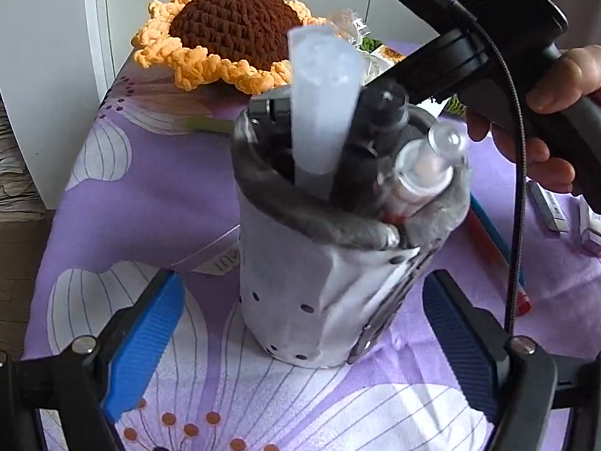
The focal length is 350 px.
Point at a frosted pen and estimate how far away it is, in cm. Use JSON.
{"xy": [329, 67], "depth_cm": 6.1}
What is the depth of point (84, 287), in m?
0.145
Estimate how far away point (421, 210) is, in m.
0.077
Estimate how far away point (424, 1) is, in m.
0.130
